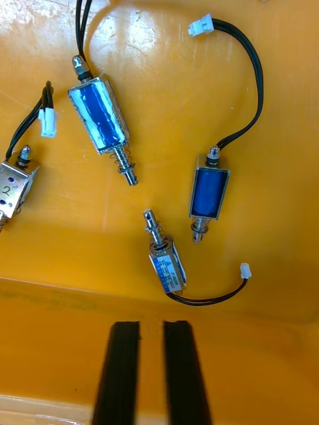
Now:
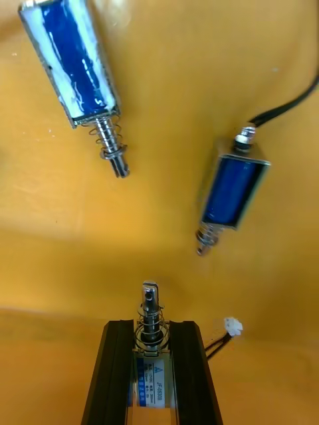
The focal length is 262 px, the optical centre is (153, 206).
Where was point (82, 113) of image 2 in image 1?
[105, 145]
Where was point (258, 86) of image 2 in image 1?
[222, 119]
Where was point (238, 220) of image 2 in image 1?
[217, 212]
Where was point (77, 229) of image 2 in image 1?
[103, 224]
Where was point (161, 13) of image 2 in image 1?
[152, 80]
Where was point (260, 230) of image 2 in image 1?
[240, 222]
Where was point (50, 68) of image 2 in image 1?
[85, 120]
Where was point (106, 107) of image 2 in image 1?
[119, 141]
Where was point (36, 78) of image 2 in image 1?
[75, 123]
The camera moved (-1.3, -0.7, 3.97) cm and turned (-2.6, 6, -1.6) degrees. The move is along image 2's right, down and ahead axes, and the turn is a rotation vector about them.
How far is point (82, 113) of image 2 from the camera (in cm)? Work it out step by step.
Same point in image 1: (105, 145)
Lens distortion: small
With the camera's turn undone = (105, 145) rotated by (2.6, -6, 1.6) degrees = (77, 129)
Disparity in y = 129 - 113 = 16 px
Pixels from centre = 129 - 206 = -77 px
Depth = (focal length · move down - pixels from centre · move ahead) / disparity = (262 · (-0.7) - (-77) · 3.97) / 16 = (-183.4 - (-305.69)) / 16 = 122.29 / 16 = 7.6 cm
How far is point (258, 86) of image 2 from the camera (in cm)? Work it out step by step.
Same point in image 1: (222, 119)
Lens distortion: small
With the camera's turn undone = (222, 119) rotated by (2.6, -6, 1.6) degrees = (197, 109)
Disparity in x = 197 - 258 = -61 px
Pixels from centre = 197 - 153 = 44 px
Depth = (focal length · move right - pixels from centre · move ahead) / disparity = (262 · (-1.3) - 44 · 3.97) / (-61) = (-340.6 - 174.68) / (-61) = -515.28 / (-61) = 8.4 cm
